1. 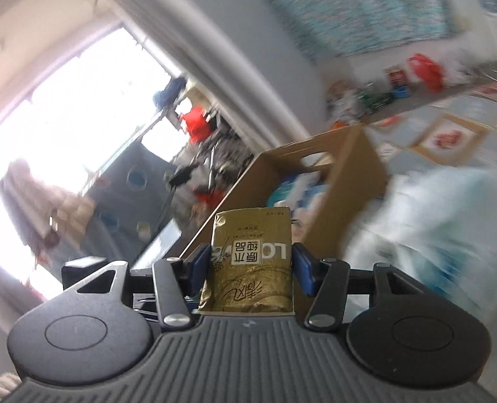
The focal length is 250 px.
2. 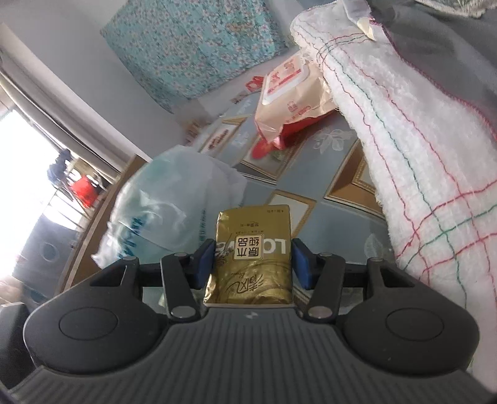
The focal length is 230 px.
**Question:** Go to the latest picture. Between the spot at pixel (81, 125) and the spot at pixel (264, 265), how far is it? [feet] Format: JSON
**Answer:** {"answer_ft": 7.1}

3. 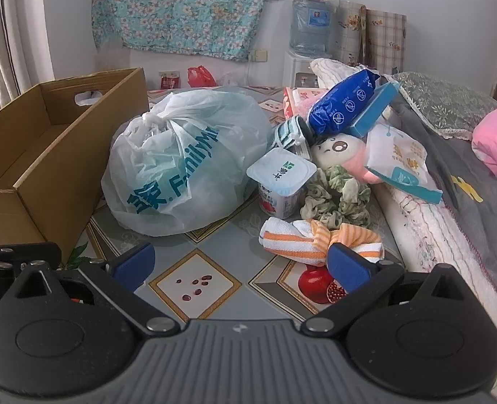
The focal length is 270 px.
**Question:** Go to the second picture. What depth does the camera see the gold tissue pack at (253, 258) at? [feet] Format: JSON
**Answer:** {"answer_ft": 0.4}

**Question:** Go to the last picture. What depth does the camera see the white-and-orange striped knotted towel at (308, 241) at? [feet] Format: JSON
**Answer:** {"answer_ft": 0.9}

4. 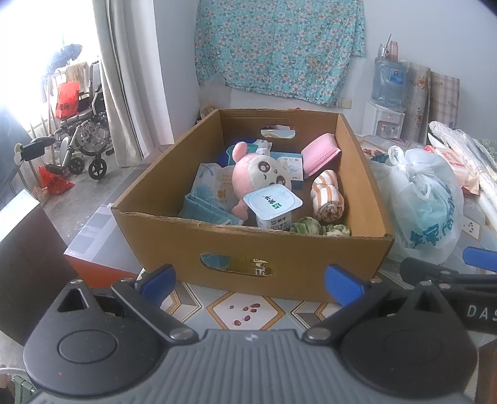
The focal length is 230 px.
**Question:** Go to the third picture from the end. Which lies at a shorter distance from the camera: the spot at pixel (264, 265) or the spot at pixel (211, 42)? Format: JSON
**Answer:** {"answer": "spot at pixel (264, 265)"}

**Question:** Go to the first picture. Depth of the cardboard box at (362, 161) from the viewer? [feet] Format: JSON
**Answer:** {"answer_ft": 1.1}

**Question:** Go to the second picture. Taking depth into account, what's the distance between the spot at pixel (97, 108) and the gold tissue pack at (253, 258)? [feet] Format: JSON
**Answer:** {"answer_ft": 6.3}

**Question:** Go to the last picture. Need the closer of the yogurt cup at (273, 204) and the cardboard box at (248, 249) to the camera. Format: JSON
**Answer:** {"answer": "cardboard box"}

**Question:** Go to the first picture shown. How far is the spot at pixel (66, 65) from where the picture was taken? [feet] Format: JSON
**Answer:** {"answer_ft": 6.8}

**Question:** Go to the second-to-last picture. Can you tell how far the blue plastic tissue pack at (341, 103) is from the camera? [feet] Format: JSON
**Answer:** {"answer_ft": 1.2}

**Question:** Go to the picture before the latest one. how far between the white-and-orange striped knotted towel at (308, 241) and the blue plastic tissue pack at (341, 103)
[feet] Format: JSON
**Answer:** {"answer_ft": 0.7}

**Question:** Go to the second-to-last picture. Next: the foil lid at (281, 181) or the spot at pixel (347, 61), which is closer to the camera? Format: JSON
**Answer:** {"answer": "foil lid at (281, 181)"}

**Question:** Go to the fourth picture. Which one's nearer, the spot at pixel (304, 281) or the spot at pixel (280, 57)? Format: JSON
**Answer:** {"answer": "spot at pixel (304, 281)"}

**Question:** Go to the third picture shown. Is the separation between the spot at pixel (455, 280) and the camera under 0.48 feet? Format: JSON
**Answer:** {"answer": true}

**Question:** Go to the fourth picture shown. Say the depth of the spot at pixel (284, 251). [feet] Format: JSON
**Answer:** {"answer_ft": 0.7}

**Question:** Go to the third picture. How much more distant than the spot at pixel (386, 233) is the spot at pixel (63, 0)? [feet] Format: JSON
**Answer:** {"answer_ft": 2.7}

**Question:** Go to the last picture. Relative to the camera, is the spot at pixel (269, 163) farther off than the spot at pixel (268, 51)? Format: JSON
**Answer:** {"answer": false}

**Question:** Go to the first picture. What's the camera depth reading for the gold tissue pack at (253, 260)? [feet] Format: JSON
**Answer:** {"answer_ft": 0.4}

